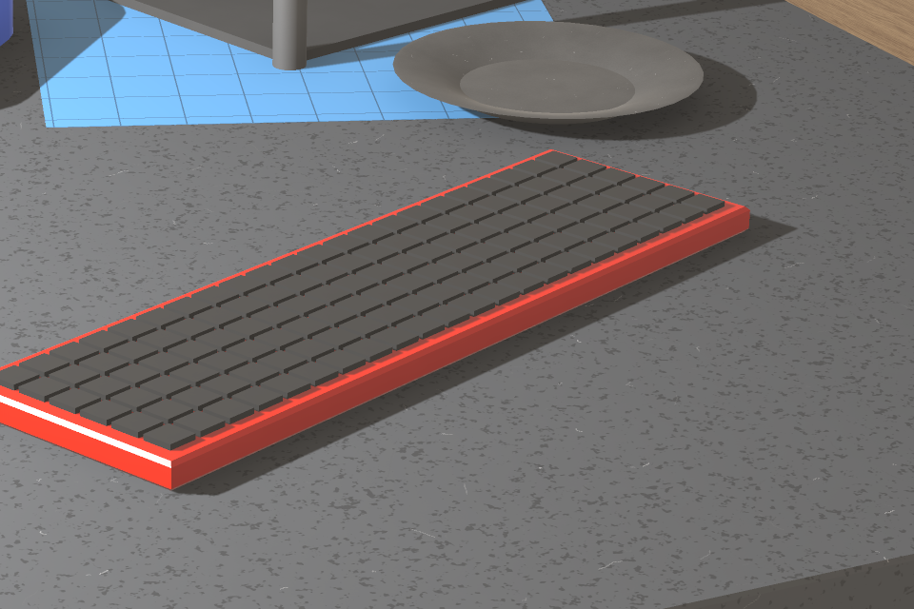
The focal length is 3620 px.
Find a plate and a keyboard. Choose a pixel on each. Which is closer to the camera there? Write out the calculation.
Plate: pixel (547, 70), depth ~ 208.9 cm
Keyboard: pixel (353, 316), depth ~ 170.1 cm
Depths: 170.1 < 208.9
Closer to the camera: keyboard
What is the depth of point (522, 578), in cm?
148.7
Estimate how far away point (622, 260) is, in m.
1.79
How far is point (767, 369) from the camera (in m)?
1.70
